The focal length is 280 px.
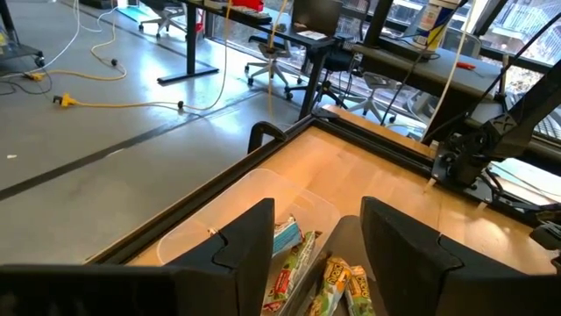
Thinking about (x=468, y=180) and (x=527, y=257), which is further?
(x=468, y=180)

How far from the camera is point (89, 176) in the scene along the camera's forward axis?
1.573m

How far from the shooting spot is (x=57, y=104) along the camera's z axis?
204.3 centimetres

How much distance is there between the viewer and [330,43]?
1.941 meters

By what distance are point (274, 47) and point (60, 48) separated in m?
2.131

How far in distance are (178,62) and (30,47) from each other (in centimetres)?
124.3

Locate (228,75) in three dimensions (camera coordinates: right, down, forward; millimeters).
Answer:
(-611, -954, 3157)

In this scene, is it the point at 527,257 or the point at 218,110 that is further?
the point at 218,110

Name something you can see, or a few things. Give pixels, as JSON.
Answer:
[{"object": "bins", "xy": [317, 226]}]

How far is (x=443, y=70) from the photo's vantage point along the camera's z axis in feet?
3.016

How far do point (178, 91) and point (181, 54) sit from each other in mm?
995

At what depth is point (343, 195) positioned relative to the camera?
21.02 inches

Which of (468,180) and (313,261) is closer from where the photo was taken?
(313,261)

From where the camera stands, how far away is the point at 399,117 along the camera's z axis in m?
2.844

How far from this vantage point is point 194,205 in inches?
16.55

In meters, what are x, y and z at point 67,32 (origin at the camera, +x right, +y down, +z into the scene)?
(-2.416, -1.443, 3.150)

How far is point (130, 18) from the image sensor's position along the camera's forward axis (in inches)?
155.73

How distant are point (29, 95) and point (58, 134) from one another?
592mm
